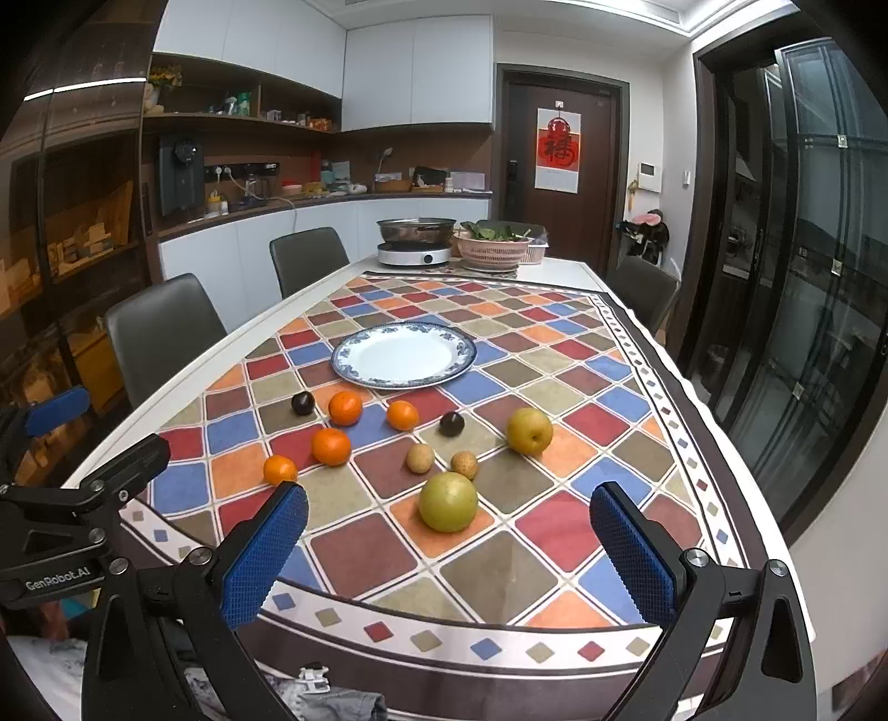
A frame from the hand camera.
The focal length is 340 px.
Query: In the camera view, does sliding the small orange at (278, 469) away from the large green-yellow fruit at (448, 497) mean moving it right or left?
(a) right
(b) left
Result: b
Query: If the arm is centered on the small orange at (278, 469) and needs to be centered on the large green-yellow fruit at (448, 497), does it move right or left in the camera view?
(a) right
(b) left
Result: a
